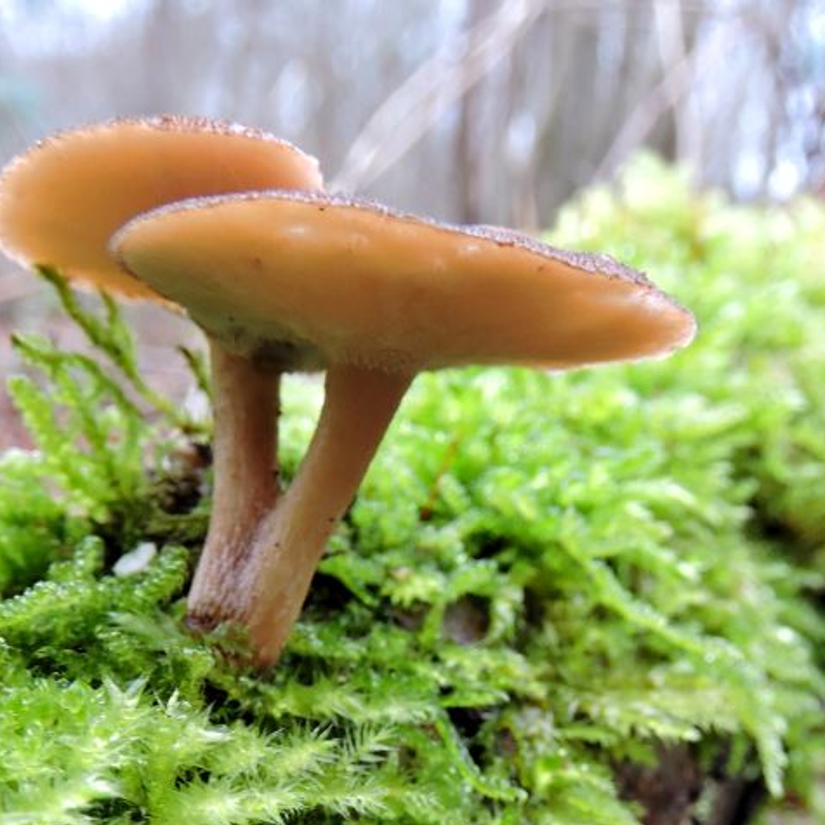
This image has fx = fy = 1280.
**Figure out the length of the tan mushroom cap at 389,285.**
Roughly 3.8 cm.

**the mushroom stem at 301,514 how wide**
0.5 cm, roughly.

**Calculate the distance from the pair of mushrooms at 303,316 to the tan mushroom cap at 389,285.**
Somewhere around 0.9 cm.

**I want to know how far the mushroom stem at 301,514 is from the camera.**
I'd estimate 9.7 cm.

